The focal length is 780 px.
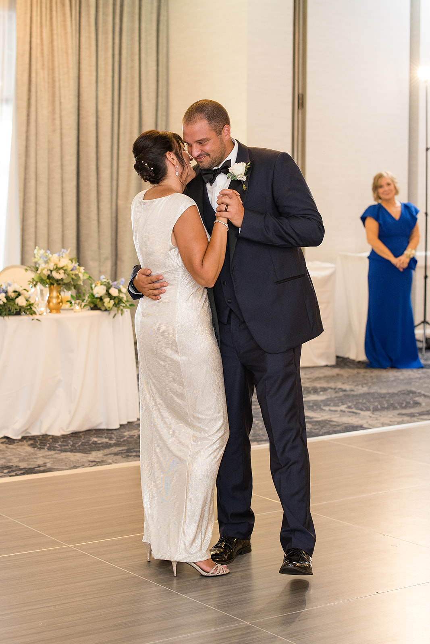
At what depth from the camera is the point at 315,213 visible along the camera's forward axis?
2.61m

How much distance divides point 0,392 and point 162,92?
523 centimetres

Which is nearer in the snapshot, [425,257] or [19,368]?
[19,368]

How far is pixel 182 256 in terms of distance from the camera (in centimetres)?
256

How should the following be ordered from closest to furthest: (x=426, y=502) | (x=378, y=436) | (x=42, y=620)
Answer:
1. (x=42, y=620)
2. (x=426, y=502)
3. (x=378, y=436)

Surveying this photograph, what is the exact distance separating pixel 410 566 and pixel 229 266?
1223mm

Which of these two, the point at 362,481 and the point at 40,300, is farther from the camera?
the point at 40,300

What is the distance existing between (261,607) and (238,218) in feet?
4.02

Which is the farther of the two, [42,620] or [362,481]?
[362,481]

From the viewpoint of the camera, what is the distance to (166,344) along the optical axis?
8.63 feet

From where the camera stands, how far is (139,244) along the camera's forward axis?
8.84 feet

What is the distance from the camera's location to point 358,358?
8.06 m

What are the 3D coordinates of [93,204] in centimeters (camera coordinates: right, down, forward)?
(-134, -129, 857)

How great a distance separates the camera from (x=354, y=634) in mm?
2207

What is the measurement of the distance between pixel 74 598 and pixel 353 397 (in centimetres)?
395

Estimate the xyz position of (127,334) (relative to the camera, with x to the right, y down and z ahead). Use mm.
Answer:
(-586, 85, 5227)

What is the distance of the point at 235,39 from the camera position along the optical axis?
7.74 meters

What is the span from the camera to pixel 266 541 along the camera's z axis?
9.82ft

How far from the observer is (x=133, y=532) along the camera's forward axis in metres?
3.10

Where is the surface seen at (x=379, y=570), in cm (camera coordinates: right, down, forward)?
(57, 86, 270)

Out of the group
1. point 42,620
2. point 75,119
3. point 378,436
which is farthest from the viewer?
point 75,119

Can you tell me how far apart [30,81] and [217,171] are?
613 cm

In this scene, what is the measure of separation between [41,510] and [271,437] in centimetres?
122
